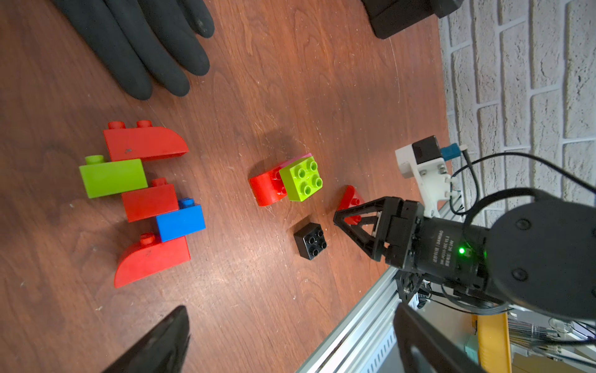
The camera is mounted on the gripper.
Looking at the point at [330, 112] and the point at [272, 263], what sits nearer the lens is the point at [272, 263].
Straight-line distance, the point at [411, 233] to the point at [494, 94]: 57cm.
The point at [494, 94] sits 53cm from the camera.
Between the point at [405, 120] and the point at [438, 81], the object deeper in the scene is the point at [438, 81].
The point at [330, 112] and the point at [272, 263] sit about 21cm from each other.
